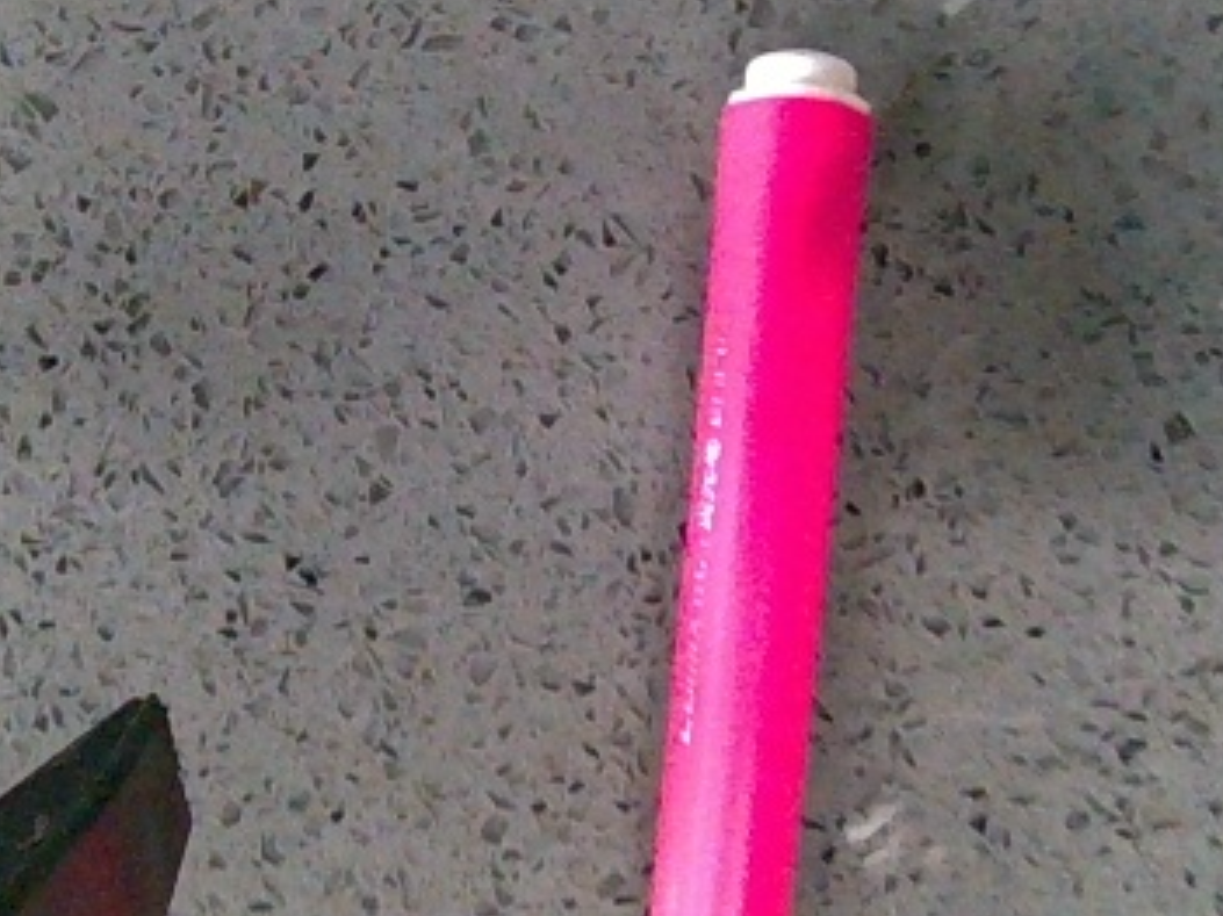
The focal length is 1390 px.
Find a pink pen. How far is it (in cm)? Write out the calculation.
Pixel: (799, 123)
Edges: (677, 648), (816, 660)
Span in pixels = sqrt((816 - 677)^2 + (660 - 648)^2) = 140 px
Physical span: about 1.5 cm
Depth = focal length * physical span / span in pixels = 1390 * 1.5 / 140 = 14.9 cm
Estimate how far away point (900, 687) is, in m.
0.15
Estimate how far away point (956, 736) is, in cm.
15.1
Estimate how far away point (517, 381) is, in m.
0.16
